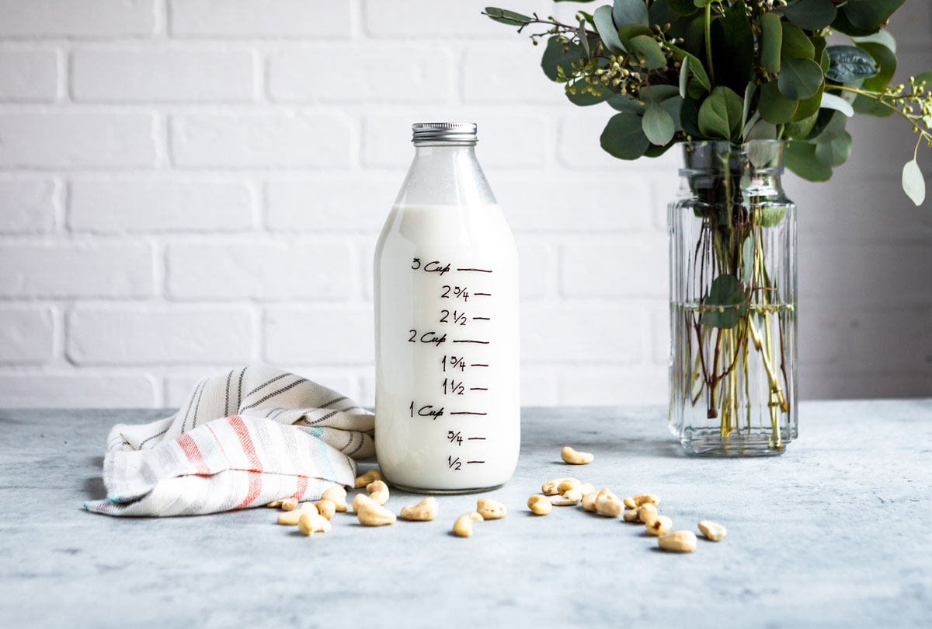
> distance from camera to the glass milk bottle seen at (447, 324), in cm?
Approximately 89.9 cm.
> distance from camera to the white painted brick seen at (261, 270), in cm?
Approximately 157.6 cm.
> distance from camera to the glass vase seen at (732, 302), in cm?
Approximately 99.3 cm.
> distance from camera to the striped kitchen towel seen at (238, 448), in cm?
Approximately 90.3 cm.
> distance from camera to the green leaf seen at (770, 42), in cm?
Approximately 94.0 cm.
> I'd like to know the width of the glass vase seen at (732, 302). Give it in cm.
Around 8.9 cm, I'd say.
